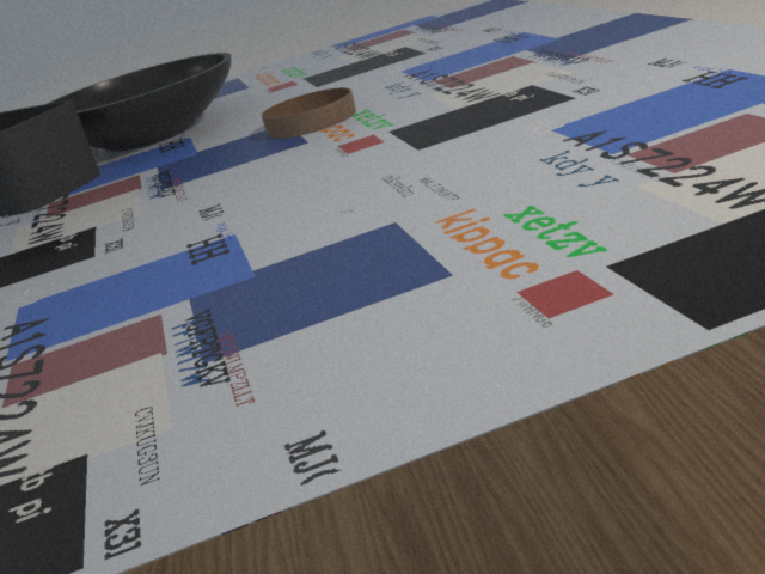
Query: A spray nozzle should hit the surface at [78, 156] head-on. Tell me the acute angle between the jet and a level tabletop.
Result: 0°
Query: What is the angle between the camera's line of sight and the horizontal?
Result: 22°
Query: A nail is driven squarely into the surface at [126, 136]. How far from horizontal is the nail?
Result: 54°
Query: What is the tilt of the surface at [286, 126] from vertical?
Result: 2°
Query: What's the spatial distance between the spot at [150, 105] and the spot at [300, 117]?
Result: 114 mm
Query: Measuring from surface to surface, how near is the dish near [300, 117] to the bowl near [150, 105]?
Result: 59 mm
